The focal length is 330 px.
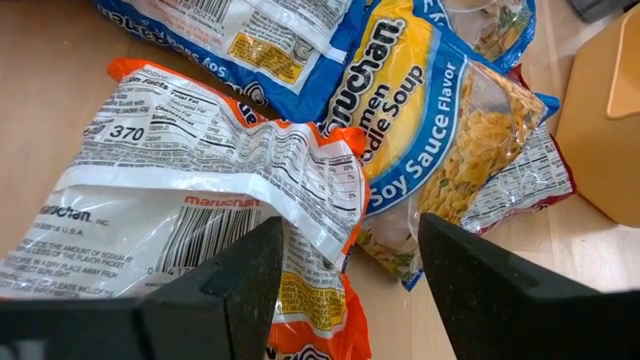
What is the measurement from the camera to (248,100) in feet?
0.643

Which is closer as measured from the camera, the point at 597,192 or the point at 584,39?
the point at 597,192

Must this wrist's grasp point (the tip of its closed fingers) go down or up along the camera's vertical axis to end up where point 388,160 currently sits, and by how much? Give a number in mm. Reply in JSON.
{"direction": "up", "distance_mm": 27}

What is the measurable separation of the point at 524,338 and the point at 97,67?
0.214 metres

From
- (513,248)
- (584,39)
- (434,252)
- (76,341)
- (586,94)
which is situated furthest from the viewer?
(584,39)

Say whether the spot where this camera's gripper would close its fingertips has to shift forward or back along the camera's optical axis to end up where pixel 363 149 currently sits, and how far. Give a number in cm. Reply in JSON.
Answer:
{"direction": "forward", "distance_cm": 4.4}

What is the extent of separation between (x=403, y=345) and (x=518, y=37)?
20.5 centimetres

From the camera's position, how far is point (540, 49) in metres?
0.331

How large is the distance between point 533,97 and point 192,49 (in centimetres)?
18.1

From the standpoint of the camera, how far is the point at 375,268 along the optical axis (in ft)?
0.675

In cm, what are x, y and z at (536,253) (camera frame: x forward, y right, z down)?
(26.1, 17.7, 6.0)

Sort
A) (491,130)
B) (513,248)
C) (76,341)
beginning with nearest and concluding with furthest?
(76,341) < (491,130) < (513,248)

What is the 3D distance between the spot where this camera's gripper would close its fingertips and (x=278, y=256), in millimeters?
27

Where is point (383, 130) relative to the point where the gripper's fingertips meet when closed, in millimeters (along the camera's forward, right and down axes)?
(47, 21, -42)

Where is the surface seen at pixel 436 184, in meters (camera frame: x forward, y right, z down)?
(0.160, 0.058, 0.003)

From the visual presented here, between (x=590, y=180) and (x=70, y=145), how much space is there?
380mm

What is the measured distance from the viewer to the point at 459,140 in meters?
0.157

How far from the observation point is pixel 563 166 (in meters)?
0.232

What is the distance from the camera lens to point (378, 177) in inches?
6.21

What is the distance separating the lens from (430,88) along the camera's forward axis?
15.7cm

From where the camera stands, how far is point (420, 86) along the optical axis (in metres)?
0.157

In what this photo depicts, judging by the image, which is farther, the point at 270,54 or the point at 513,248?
the point at 513,248

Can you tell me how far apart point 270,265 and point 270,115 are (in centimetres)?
12.9

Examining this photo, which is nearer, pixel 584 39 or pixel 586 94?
pixel 586 94

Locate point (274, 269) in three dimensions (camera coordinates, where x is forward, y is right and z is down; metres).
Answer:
(0.091, -0.012, 0.025)

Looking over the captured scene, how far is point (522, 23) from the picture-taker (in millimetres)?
201

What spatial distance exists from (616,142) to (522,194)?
0.111 m
